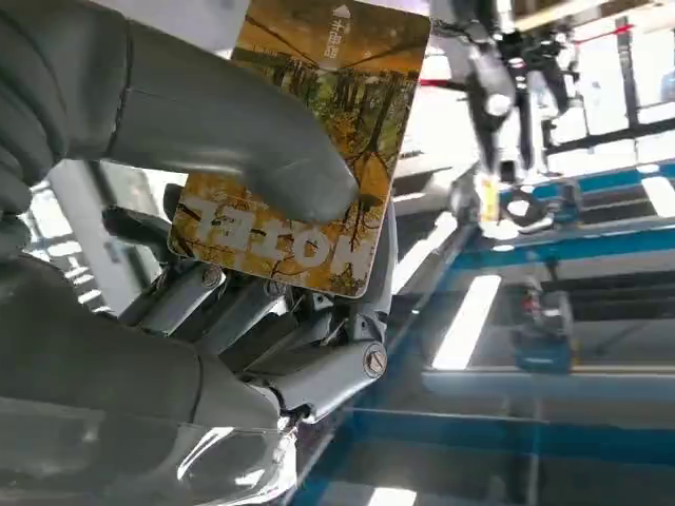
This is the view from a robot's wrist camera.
the surface at (109, 249) z-depth - 3.66 metres
closest between the surface at (405, 180) and the surface at (450, 31) - The surface at (450, 31)
distance from camera to the surface at (425, 106) - 7.13 metres
range the surface at (425, 106) to the surface at (450, 31) - 5.57 metres
